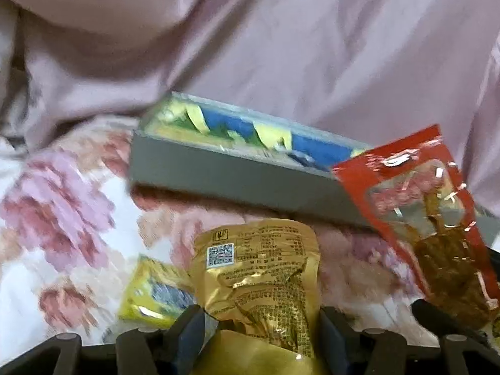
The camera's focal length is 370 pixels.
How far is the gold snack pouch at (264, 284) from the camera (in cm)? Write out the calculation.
Physical span ≈ 5.4 cm
Edges: (190, 275), (317, 291)
Apparent span = sqrt((317 - 190)^2 + (291 - 275)^2) = 128 px
Distance = focal length * physical span / apparent span = 370 * 5.4 / 128 = 15.6 cm
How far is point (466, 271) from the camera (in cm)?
19.4
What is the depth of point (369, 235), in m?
0.310
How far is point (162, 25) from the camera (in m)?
0.362
